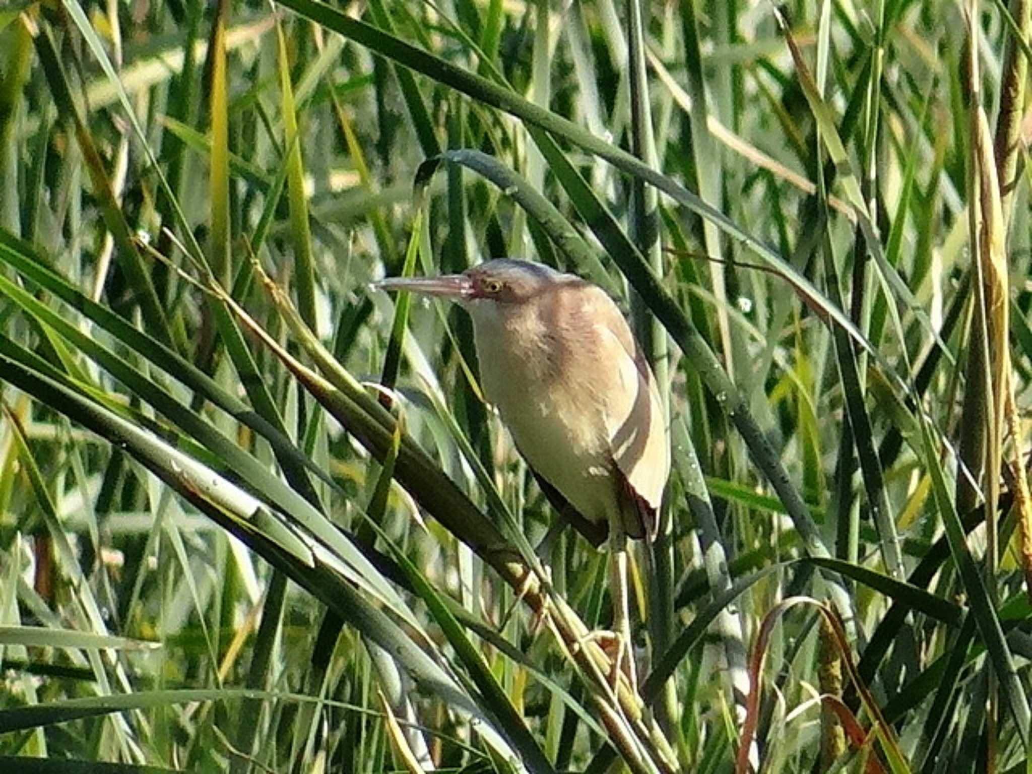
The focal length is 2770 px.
[request] How far away from the viewer does the bird sit, in meters? Just the number.
[reply] 1.39
[request] How far away from the viewer does the point at (581,370) sit, in meters? Just the number.
[reply] 1.40
[request] How far away from the viewer does the point at (16,525) sit, in meters? Just the number.
[reply] 1.32
